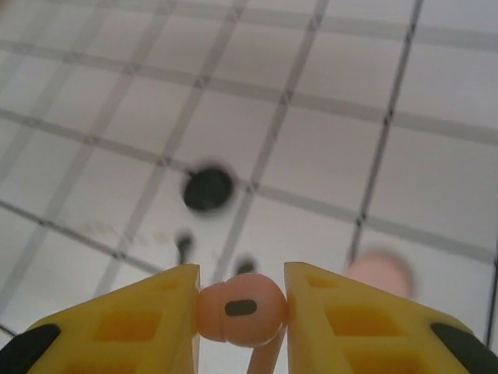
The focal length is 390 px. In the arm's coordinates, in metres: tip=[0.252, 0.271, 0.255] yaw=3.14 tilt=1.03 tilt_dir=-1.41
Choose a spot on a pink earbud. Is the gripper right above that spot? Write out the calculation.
Pink earbud: at (239, 307)
Spot straight below the gripper: (243, 284)
Error right in the picture ≈ 0.001 m
Error up in the picture ≈ -0.006 m
Picture right, in the arm's axes = (cos(yaw), sin(yaw)) = (cos(3.14), sin(3.14)) = (-1.000, 0.002)
Picture up, in the arm's axes = (-sin(yaw), cos(yaw)) = (-0.002, -1.000)
Move = error right · picture right + error up · picture up = 0.001 · (-1.000, 0.002) + (-0.006) · (-0.002, -1.000) = (-0.001, 0.006) m
Goal = tip + move = (0.252, 0.271) + (-0.001, 0.006) = (0.251, 0.277) m
Distance to move = √((-0.001)² + 0.006²) = 0.006 m
Lined up (within 0.02 m)? 0.006 < 0.02, so yes
